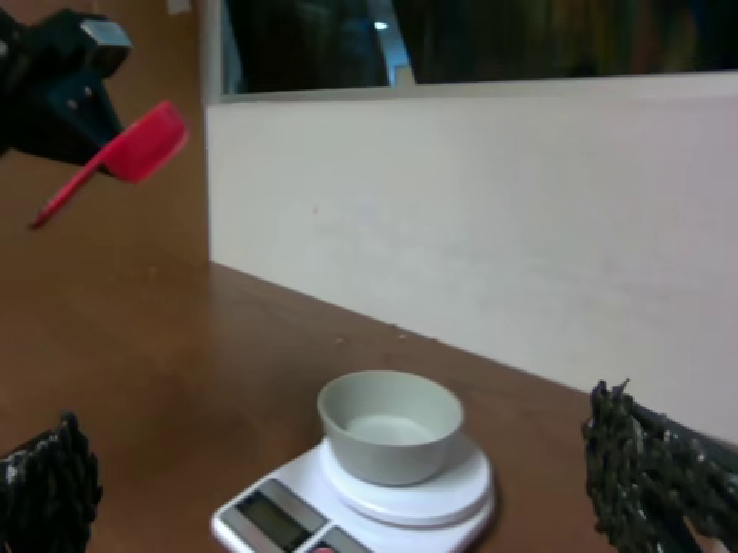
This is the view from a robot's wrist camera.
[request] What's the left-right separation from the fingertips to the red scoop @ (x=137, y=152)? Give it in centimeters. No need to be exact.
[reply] 13 cm to the left.
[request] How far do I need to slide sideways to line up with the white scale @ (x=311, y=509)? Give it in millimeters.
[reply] Approximately 13 mm to the left.
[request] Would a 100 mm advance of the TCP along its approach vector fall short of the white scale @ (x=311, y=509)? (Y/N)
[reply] Y
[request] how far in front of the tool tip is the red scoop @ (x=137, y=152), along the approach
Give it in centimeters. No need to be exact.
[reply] Roughly 26 cm ahead of the tips.
